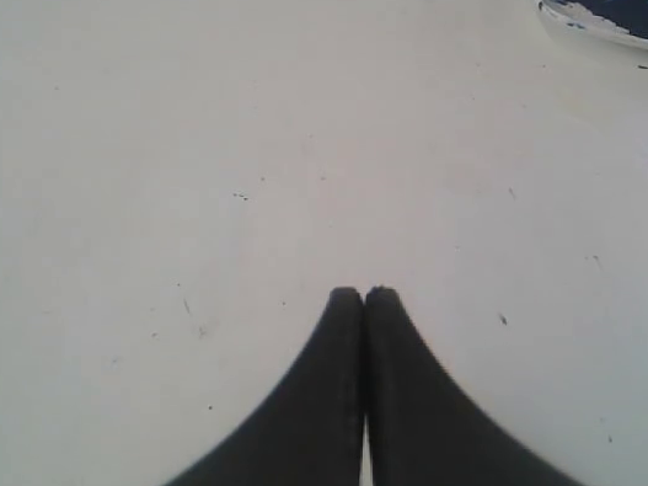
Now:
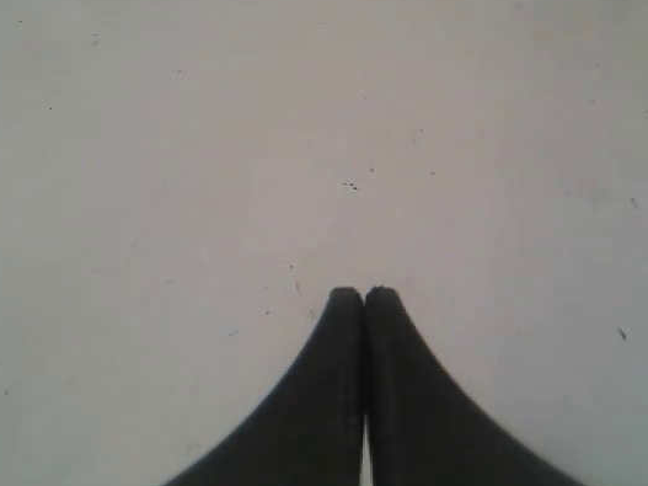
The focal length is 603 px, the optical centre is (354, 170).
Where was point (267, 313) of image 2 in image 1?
[154, 335]
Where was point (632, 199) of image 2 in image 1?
[511, 191]
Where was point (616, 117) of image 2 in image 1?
[496, 113]
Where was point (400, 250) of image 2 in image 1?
[291, 258]
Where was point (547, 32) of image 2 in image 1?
[431, 34]
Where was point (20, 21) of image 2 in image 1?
out of view
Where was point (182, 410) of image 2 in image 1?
[62, 447]
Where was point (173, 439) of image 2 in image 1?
[54, 479]
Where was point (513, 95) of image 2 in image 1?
[400, 96]
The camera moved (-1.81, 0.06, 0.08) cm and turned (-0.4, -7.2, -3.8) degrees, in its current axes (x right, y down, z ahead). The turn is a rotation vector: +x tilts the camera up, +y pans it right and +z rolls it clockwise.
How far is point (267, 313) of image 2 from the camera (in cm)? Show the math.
Same point in image 1: (154, 335)
Lens distortion: small
Without the rotation = (154, 335) rotated by (0.4, 7.2, 3.8) degrees = (226, 314)
Shift in x = 226 - 267 = -41 px
Pixels from centre = 226 - 354 = -128 px
Depth = (focal length × move right - pixels from centre × move ahead) / shift = (603 × (-1.81) - (-128) × 0.08) / (-41) = (-1091.43 - (-10.24)) / (-41) = -1081.19 / (-41) = 26.4 cm
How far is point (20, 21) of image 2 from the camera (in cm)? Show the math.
Same point in image 1: out of view, so can't triangulate
Depth by eye ≈ 48.3 cm
